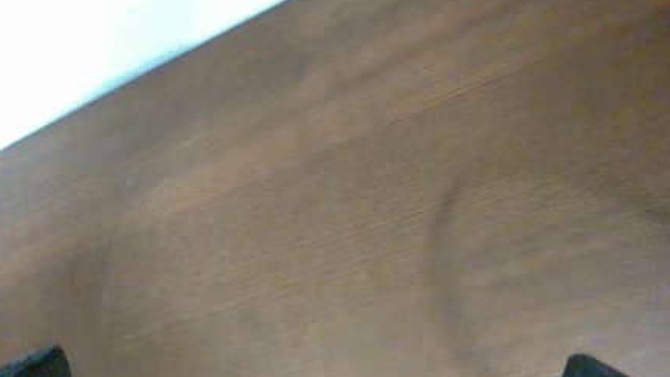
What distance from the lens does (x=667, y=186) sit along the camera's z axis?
1.098 ft

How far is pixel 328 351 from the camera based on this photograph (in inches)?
15.17

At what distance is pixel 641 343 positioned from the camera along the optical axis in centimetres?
32.4

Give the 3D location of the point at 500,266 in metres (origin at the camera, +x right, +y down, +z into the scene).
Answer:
(0.117, 0.055, 0.358)

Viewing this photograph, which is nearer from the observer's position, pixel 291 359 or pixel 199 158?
pixel 291 359

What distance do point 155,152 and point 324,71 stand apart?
0.586 ft

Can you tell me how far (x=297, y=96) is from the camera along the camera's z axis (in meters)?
0.43

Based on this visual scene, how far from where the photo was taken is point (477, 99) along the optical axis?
383 millimetres

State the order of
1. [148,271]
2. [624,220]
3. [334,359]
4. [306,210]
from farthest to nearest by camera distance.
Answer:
[148,271] → [306,210] → [334,359] → [624,220]

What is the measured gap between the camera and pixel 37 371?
8.2 cm

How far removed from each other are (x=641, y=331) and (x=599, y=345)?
2.7cm

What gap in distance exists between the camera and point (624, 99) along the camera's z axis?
35.2 cm

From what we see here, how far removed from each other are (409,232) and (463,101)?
0.11 metres

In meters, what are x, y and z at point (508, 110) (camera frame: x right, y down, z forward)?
(0.128, -0.058, 0.375)

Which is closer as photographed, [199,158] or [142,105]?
[199,158]

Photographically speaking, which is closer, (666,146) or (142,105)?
(666,146)

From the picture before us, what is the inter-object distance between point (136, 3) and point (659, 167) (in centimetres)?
40.9

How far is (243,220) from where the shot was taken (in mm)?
427

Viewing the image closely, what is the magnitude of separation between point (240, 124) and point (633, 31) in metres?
0.31

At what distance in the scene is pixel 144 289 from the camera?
0.45 metres

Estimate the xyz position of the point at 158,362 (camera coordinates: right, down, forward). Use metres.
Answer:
(-0.154, 0.151, 0.430)

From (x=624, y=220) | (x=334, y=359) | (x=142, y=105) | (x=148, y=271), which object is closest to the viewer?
(x=624, y=220)

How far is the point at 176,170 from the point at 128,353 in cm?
16.9
